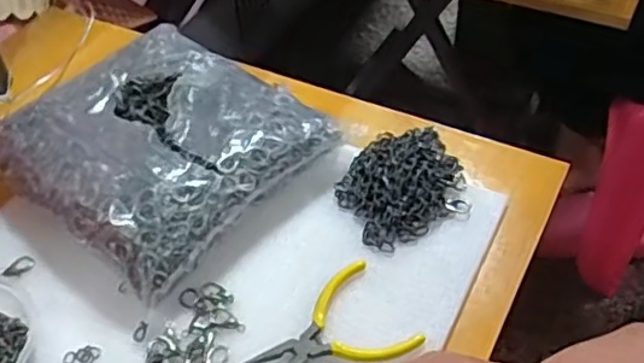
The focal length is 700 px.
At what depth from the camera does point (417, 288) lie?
1.743 feet

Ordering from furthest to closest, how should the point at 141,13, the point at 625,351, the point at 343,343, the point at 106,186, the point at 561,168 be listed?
the point at 141,13 → the point at 561,168 → the point at 106,186 → the point at 343,343 → the point at 625,351

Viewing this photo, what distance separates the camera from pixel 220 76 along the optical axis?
641 millimetres

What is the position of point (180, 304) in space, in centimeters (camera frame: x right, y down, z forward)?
(-10.6, 9.3, 53.0)

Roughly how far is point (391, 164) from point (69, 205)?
256mm

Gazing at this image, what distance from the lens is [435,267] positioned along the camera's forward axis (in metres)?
0.55

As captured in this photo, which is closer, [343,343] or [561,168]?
[343,343]

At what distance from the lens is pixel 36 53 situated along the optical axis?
2.670 ft

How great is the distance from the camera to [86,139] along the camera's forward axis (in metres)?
0.60

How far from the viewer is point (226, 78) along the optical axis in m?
0.64

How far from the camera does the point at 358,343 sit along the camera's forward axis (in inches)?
19.52

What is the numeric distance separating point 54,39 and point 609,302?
0.87 metres

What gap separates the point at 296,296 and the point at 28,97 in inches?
14.33

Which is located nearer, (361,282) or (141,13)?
(361,282)

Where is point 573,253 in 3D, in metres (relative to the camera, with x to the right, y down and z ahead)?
(0.401, 0.115, 1.103)

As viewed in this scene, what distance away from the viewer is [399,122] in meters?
0.68

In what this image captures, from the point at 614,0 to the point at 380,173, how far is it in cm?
36.9

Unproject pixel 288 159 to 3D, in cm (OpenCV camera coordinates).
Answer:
(-2.7, -1.8, 57.7)

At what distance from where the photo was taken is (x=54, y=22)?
0.83 meters

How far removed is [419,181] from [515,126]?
31.28 inches

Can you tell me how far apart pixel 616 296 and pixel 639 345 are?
78.7cm

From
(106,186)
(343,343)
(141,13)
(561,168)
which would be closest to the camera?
(343,343)

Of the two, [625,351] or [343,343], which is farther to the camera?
[343,343]
